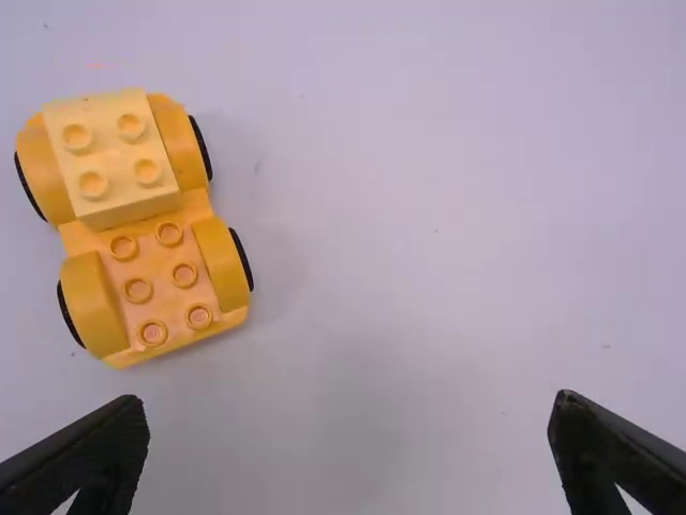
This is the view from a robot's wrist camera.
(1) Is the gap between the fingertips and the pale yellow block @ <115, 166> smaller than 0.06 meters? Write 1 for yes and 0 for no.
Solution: 0
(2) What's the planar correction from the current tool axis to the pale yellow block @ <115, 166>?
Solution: left: 0.074 meters; up: 0.042 meters
